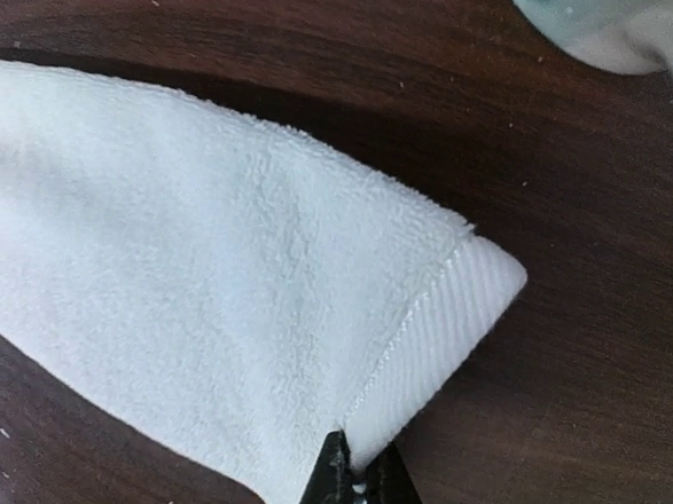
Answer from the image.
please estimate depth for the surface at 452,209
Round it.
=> I'd estimate 4 inches.
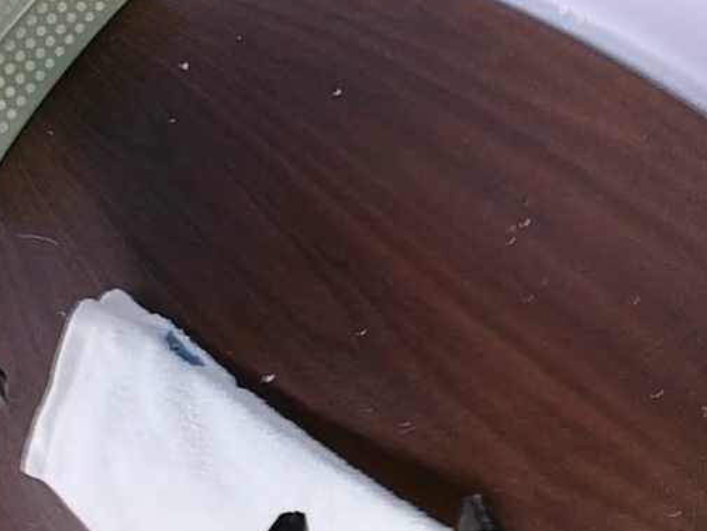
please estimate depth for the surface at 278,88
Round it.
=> I'd estimate 12 inches.
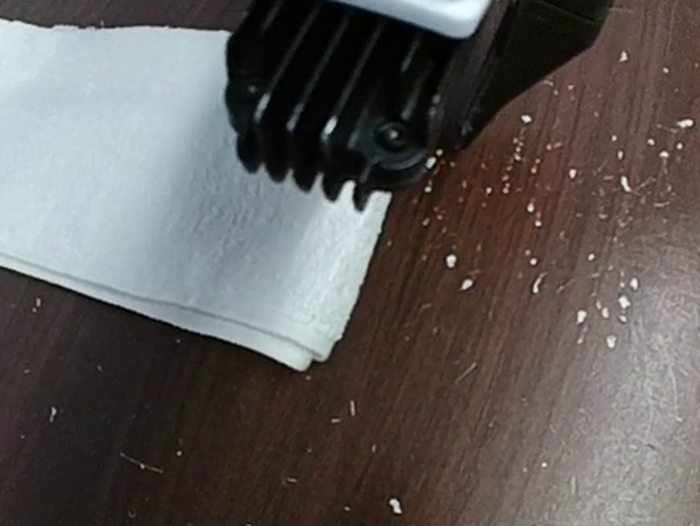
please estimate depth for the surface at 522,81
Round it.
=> I'd estimate 6 inches.
